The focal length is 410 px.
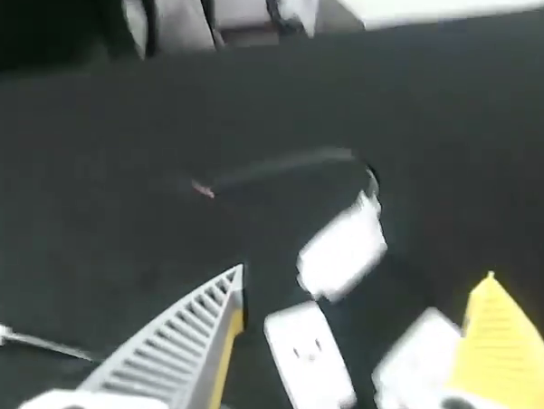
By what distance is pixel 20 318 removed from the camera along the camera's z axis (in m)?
0.23

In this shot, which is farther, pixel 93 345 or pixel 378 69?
pixel 378 69

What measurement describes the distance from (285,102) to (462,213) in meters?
0.17

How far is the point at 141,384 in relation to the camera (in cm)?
8.3

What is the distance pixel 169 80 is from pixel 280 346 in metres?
0.27

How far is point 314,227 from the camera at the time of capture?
278 mm

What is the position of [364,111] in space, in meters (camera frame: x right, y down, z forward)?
(0.081, -0.082, 0.359)

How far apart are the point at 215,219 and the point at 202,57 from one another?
0.20 m

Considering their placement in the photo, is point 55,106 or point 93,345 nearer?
point 93,345

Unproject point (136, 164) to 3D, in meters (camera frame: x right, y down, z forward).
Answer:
(-0.103, -0.030, 0.311)

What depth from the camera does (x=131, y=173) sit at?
305mm

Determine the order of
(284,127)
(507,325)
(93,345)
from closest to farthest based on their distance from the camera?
(507,325), (93,345), (284,127)

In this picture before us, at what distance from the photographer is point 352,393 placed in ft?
0.66

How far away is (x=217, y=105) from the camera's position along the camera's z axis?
35.9cm

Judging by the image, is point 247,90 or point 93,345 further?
point 247,90

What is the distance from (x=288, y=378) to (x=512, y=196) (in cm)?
21.4

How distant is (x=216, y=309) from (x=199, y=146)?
235mm

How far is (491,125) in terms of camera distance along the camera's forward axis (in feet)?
1.15

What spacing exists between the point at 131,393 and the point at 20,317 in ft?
0.64

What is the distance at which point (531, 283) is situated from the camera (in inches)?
9.99

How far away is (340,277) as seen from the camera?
0.24 meters

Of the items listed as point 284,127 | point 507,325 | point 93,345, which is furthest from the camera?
point 284,127

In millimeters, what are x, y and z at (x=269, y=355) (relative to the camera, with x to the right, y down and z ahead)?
(-1, 83, 224)
